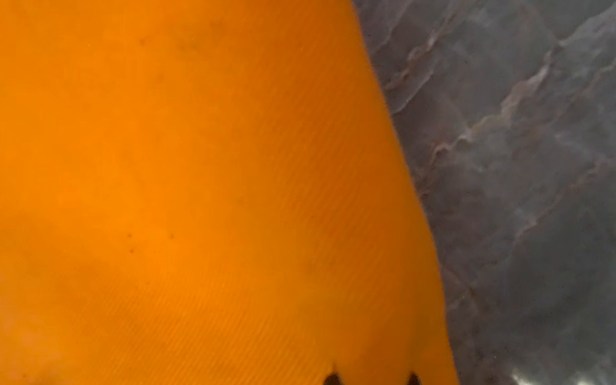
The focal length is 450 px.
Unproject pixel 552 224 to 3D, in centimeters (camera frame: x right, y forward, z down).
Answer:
(5.1, 8.9, 0.6)

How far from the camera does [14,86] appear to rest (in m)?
0.118

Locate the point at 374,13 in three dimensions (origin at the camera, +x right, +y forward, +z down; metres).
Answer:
(0.015, 0.096, -0.037)

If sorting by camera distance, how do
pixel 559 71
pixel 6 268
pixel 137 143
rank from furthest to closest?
pixel 6 268, pixel 137 143, pixel 559 71

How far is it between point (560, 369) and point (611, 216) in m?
0.034

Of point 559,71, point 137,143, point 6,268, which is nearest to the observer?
point 559,71

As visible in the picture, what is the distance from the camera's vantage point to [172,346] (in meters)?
0.111

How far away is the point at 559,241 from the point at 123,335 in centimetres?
10.1

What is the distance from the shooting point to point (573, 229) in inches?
3.43

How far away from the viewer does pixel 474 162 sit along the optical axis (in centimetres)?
9.4

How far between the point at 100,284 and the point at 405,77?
0.085 meters

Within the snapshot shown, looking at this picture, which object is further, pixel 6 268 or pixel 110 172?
pixel 6 268

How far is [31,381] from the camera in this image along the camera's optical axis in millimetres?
138

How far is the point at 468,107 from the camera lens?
0.091m

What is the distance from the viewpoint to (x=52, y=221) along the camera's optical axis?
12.1 cm

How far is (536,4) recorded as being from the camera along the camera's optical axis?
0.265 feet

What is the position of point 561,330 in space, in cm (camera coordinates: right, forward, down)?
(5.5, 9.3, 2.7)

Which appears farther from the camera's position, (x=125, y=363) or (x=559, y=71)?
(x=125, y=363)

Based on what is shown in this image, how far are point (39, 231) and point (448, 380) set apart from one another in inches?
4.14

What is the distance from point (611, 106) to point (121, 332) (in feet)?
0.386

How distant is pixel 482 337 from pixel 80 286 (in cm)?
9.7

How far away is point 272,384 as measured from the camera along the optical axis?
0.342 feet
